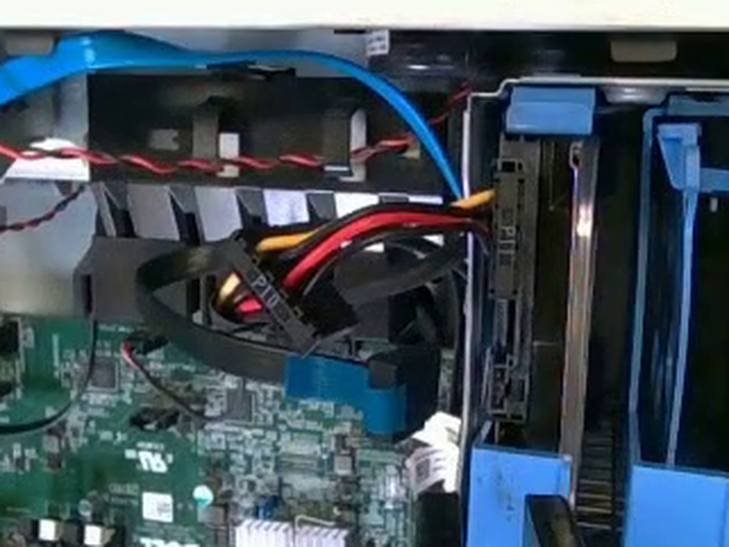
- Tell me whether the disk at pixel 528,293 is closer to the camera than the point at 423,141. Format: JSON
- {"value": true}
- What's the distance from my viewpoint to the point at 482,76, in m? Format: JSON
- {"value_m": 0.190}
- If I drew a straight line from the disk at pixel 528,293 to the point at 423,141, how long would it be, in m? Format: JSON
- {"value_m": 0.062}
